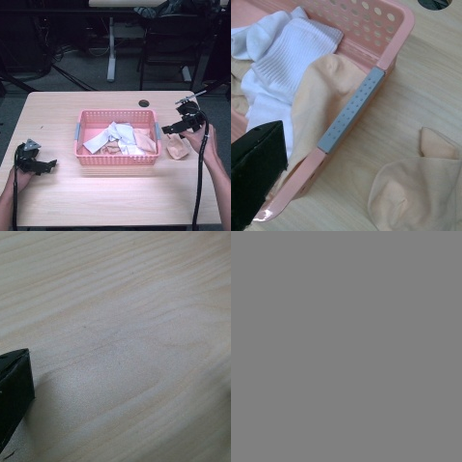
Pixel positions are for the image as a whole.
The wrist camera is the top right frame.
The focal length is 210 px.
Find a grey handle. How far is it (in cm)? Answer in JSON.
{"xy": [350, 112], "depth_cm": 16.1}
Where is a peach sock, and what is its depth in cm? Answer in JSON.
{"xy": [322, 90], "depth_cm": 21.1}
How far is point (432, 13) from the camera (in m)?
0.285
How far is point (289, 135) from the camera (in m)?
0.231
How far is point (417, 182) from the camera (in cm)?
22.0
